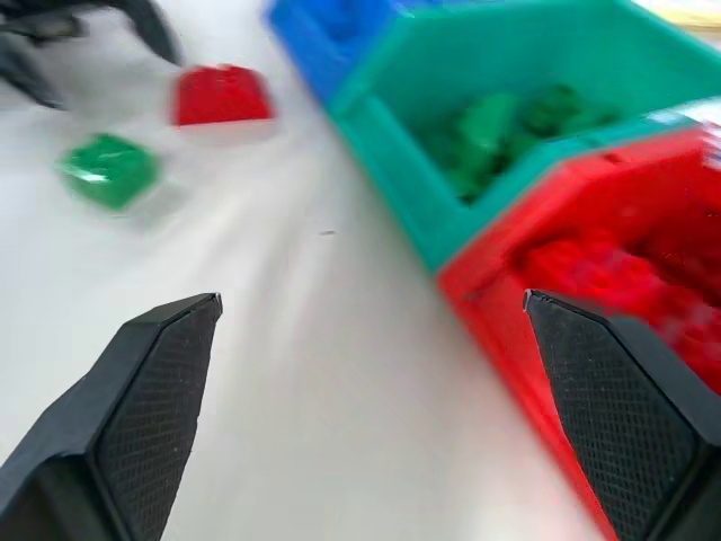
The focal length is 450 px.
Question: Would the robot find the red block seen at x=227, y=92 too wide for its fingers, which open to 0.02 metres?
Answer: Yes.

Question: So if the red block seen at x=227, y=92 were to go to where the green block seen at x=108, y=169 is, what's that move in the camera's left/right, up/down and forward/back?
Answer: 0.044 metres left; 0.058 metres down; 0.051 metres back.

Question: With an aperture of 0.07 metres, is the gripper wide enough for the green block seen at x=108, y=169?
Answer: Yes.

